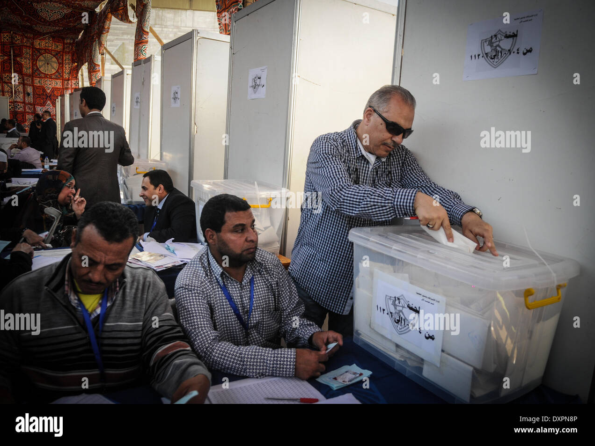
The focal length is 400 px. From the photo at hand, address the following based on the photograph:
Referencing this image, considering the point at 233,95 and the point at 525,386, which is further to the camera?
the point at 233,95

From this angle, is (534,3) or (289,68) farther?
(289,68)

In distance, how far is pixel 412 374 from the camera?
1293mm

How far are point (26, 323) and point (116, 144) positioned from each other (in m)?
2.73

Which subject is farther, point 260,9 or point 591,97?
point 260,9

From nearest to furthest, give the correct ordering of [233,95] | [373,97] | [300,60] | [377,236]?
[377,236], [373,97], [300,60], [233,95]

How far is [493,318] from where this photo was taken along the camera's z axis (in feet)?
3.42

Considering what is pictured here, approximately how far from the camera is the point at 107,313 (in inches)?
52.9

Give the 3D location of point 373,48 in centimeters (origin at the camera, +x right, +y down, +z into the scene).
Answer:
(51, -116, 269)

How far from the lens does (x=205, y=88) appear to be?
156 inches

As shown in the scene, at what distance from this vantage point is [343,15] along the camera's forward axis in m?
2.56

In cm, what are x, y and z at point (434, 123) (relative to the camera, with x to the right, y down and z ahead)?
(57, -41, 169)

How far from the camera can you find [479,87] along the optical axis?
151 cm

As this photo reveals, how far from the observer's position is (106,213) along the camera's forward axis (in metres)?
1.33

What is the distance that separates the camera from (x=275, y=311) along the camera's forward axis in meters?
1.75

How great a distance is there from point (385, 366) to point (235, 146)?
7.61ft

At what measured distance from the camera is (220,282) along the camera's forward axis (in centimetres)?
163

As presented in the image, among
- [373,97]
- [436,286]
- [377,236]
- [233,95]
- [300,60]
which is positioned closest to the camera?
[436,286]

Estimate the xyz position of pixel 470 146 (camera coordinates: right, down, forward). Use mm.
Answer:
(661, -291, 1546)

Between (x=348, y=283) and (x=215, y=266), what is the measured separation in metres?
0.61

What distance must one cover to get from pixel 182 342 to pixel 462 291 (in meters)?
0.90

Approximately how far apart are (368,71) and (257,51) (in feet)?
2.67

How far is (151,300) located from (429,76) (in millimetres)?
1426
